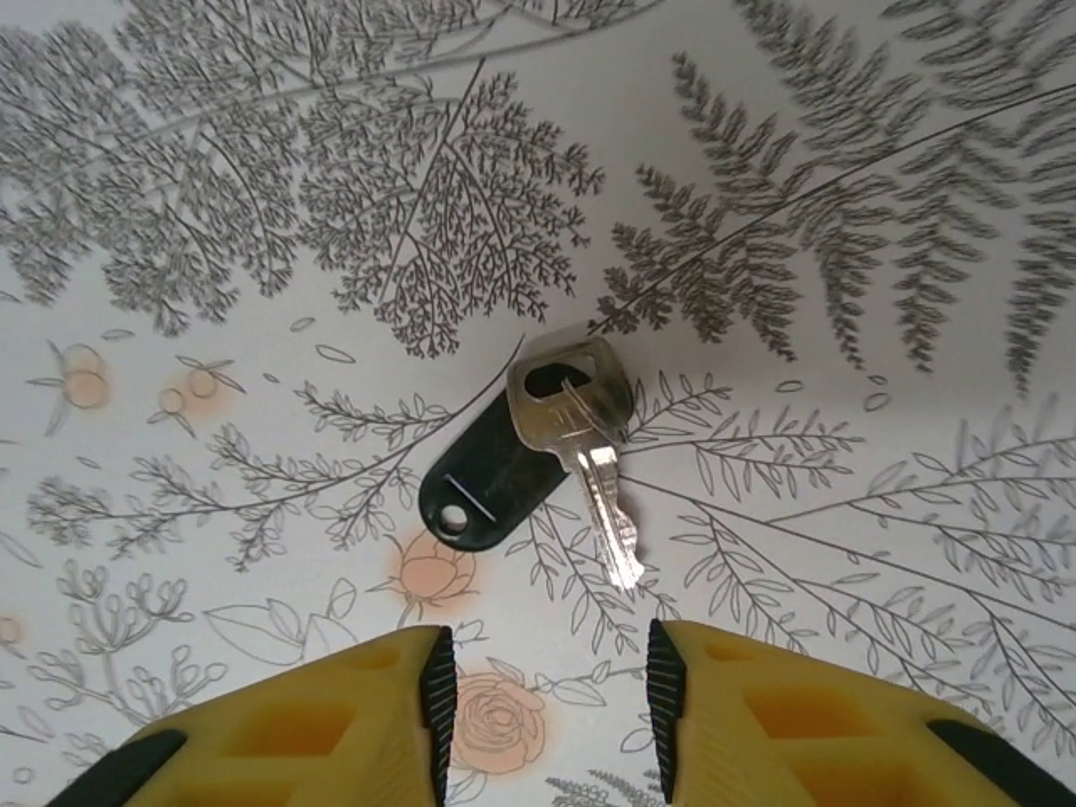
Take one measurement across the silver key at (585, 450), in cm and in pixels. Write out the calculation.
Actual size ~ 5.4 cm
Endpoints: (555, 350), (629, 591)
Apparent size = sqrt((629 - 555)**2 + (591 - 350)**2) = 252 px
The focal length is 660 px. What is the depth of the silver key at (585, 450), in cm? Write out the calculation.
Depth = focal length * actual size / apparent size = 660 * 5.4 / 252 = 14.1 cm
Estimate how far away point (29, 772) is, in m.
0.174
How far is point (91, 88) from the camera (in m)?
0.141
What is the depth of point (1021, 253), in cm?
12.0
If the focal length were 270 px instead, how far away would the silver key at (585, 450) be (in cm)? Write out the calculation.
Depth = focal length * actual size / apparent size = 270 * 5.4 / 252 = 5.8 cm
